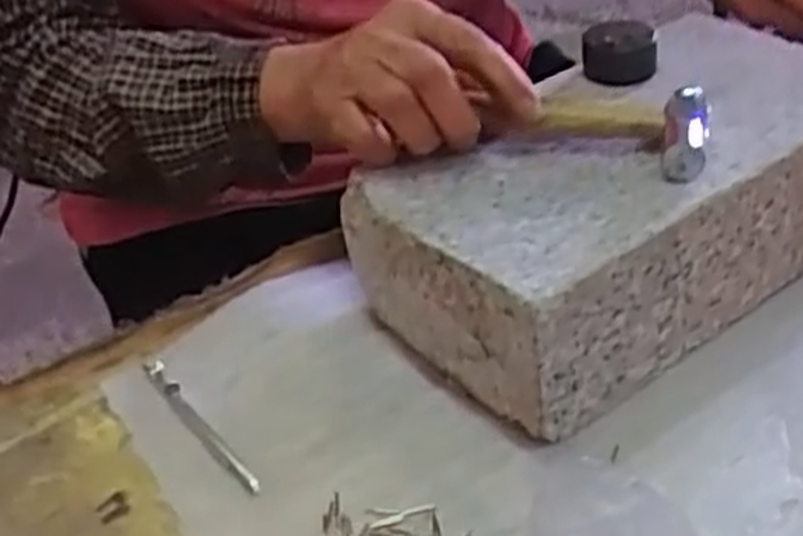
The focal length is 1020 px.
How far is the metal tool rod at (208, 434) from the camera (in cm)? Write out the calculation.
Edge pixels: (147, 360), (256, 494)
Physical size ≈ 7.5 cm
Size in pixels = √((256 − 147)² + (494 − 360)²) = 173 px
Distance from the camera = focal length × physical size ÷ size in pixels = 1020 × 7.5 ÷ 173 = 44.2 cm
